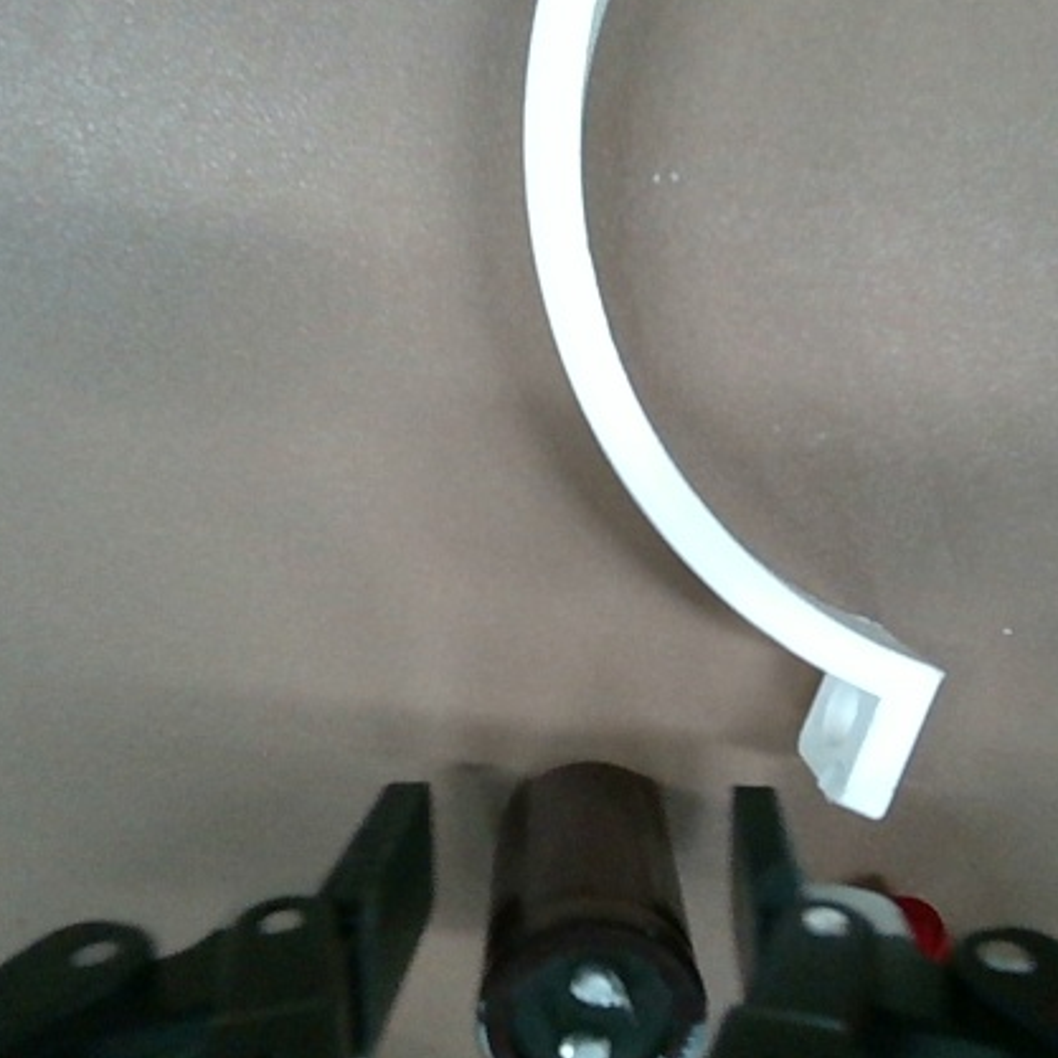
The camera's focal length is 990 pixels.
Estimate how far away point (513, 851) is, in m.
0.15
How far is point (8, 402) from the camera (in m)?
0.15
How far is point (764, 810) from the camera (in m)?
0.15
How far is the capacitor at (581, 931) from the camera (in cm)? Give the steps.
True span ≈ 2.6 cm
Edge pixels: (490, 931), (686, 931)
Span in pixels = 686 - 490 = 196 px
Depth = focal length * true span / span in pixels = 990 * 2.6 / 196 = 13.1 cm
